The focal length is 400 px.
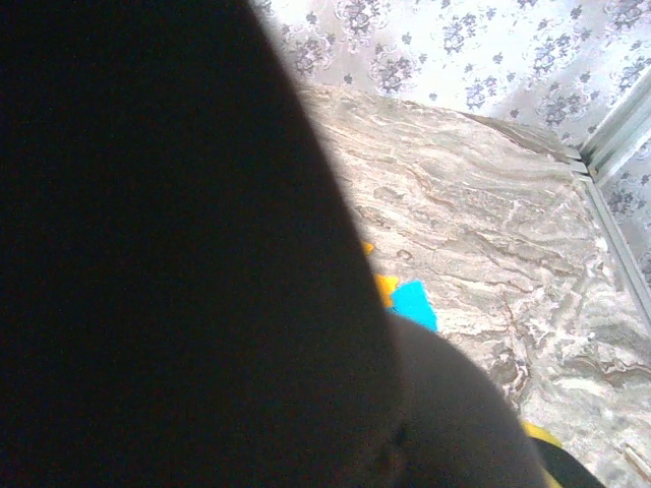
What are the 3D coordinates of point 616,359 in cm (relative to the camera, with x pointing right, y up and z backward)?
(25.2, -10.0, -34.1)

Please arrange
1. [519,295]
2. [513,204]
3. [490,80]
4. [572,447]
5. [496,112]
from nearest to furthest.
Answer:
1. [572,447]
2. [519,295]
3. [513,204]
4. [490,80]
5. [496,112]

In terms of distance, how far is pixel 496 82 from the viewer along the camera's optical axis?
50.9cm

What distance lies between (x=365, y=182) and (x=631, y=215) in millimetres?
361

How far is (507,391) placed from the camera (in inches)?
12.07

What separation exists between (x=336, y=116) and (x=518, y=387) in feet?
1.155

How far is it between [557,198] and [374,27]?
0.972 feet

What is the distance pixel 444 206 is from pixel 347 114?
0.174 m

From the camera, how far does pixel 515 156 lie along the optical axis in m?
0.502

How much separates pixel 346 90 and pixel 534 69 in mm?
237

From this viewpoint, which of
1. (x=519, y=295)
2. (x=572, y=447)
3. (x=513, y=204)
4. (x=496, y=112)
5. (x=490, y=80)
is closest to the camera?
(x=572, y=447)

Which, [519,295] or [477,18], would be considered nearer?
[519,295]

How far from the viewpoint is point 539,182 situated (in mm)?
476

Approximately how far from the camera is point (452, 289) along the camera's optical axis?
357 mm

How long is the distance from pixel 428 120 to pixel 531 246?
0.212m

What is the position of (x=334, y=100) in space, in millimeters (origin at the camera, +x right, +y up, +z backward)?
(9, 185, -509)

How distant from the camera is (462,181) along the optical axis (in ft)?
1.487

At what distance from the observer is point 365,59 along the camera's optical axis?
499mm

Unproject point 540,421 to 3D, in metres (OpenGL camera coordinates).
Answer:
(0.161, -0.133, -0.296)

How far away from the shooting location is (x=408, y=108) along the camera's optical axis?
0.527 m

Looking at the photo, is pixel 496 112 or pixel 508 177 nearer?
pixel 508 177

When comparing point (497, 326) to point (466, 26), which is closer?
point (497, 326)

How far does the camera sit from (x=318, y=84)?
52.5 centimetres
